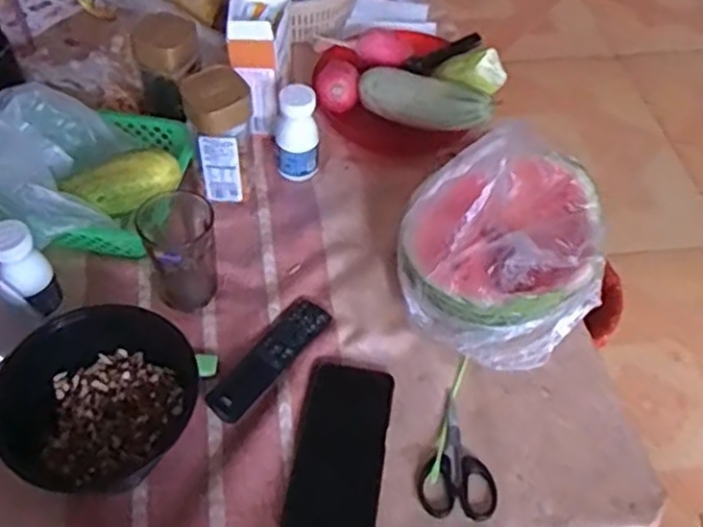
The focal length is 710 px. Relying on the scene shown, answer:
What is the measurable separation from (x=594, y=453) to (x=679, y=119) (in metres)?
1.18

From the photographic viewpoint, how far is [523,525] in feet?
1.98

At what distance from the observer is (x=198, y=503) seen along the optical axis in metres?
0.59

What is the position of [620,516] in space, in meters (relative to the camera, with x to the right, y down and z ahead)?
(0.222, 0.210, 0.611)

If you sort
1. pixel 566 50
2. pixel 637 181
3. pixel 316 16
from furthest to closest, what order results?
pixel 566 50 > pixel 637 181 > pixel 316 16

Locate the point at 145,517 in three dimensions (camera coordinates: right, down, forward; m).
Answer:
(-0.172, 0.212, 0.583)

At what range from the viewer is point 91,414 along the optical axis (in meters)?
0.61

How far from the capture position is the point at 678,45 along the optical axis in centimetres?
176.3

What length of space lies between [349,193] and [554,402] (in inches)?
12.53

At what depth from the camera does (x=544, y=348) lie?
64.8 centimetres

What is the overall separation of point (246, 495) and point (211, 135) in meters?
0.36

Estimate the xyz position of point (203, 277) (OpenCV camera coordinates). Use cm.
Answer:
(-14.6, 1.4, 68.5)

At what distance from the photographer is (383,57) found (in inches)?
36.51

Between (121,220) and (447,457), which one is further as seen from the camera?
(121,220)

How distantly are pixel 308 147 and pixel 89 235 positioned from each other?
257 millimetres

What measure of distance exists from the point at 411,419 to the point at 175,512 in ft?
0.73

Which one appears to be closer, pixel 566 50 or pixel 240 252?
pixel 240 252

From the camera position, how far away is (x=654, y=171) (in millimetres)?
1482

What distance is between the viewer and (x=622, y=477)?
61.7 cm

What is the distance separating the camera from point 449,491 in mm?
610

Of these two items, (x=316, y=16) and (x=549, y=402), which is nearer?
(x=549, y=402)

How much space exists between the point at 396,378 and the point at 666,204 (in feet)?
3.09

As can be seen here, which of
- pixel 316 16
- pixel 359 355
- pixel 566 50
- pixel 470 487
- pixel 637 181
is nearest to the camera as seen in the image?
pixel 470 487
